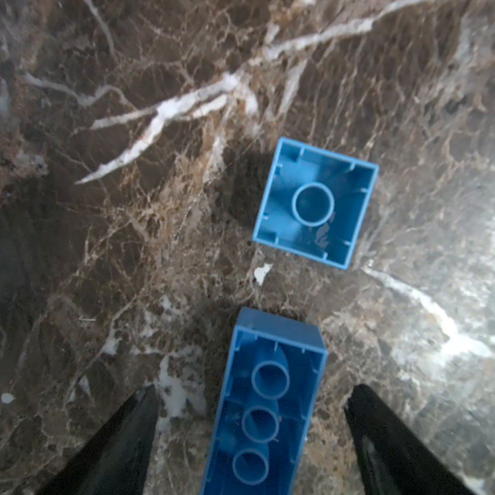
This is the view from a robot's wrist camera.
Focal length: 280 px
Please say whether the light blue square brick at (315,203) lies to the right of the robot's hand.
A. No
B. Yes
B
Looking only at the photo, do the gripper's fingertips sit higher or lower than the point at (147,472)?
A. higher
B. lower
A
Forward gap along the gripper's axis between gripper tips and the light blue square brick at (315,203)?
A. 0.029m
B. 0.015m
A
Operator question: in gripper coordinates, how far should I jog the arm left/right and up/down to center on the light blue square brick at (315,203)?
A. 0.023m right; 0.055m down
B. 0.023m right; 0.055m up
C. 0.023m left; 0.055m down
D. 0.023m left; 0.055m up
B
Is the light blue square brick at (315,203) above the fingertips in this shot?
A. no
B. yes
B
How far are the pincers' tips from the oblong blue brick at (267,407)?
0.008m.
